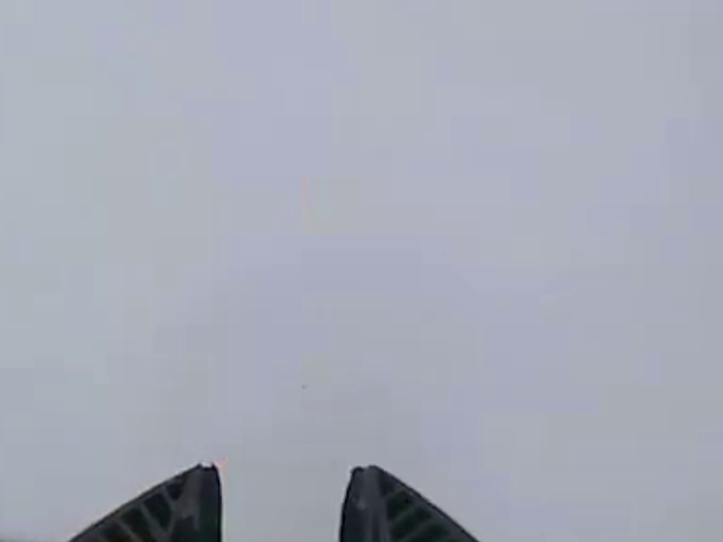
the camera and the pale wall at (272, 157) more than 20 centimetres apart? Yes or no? yes
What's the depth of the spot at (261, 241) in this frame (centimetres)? 38.0 centimetres
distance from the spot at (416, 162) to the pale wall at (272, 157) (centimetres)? 6.3 centimetres
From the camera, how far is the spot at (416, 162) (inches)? 14.7 inches
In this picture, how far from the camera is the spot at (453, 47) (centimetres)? 35.8 centimetres
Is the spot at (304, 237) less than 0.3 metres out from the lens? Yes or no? no
